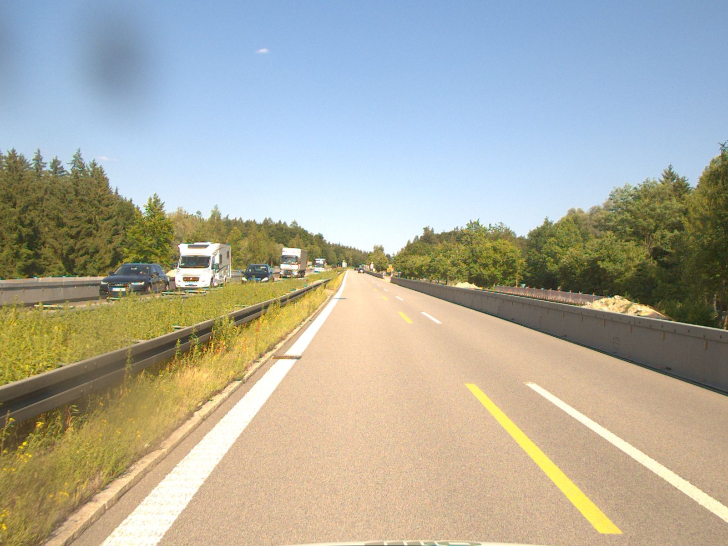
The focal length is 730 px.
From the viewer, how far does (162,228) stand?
239 ft

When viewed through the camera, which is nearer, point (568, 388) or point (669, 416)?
point (669, 416)

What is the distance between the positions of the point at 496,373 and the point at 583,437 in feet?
14.3

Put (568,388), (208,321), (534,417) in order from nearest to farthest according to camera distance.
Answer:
(534,417)
(568,388)
(208,321)

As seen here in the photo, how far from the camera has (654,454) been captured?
6.18m

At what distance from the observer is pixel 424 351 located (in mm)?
14244

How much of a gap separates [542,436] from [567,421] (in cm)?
74

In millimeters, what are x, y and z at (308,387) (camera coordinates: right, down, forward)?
(-740, 1458, 9833)

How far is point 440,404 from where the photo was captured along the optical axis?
28.4ft

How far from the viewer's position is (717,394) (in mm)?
9232

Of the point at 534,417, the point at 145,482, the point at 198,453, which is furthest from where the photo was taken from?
the point at 534,417

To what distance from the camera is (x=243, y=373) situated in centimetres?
1000

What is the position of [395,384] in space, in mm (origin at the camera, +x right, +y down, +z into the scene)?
(430, 1465, 10119)

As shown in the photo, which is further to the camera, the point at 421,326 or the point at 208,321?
the point at 421,326

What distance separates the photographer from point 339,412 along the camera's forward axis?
26.5 feet

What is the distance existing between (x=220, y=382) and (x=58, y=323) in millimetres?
2501

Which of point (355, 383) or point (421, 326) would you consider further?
point (421, 326)

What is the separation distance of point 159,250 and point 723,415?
2708 inches

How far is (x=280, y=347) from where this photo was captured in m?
14.4

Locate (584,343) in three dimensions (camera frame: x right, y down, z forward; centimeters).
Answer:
(481, 146, 1589)

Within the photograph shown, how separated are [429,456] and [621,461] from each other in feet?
5.17

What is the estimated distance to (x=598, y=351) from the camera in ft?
46.7

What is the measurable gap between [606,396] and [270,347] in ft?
21.1
